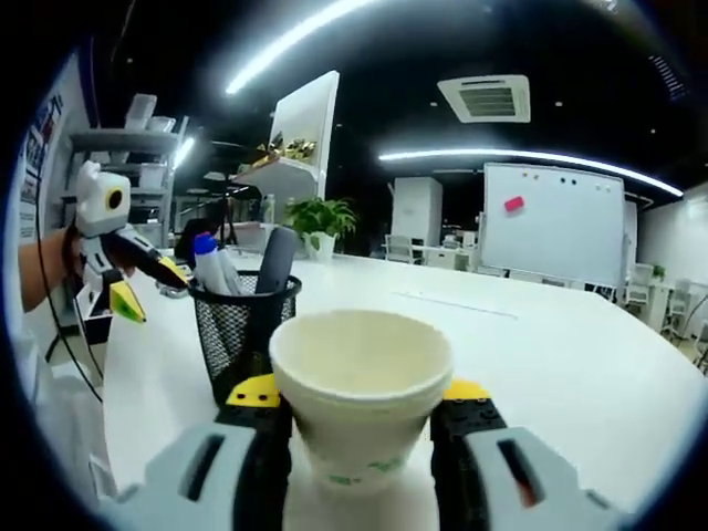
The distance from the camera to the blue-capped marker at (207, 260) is 107 mm.
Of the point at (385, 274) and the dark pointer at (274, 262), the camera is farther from the point at (385, 274).
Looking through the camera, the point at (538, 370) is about 204 mm away.
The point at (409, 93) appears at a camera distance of 2243 mm.
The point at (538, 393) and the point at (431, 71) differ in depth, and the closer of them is the point at (538, 393).
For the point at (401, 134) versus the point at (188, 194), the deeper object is the point at (188, 194).
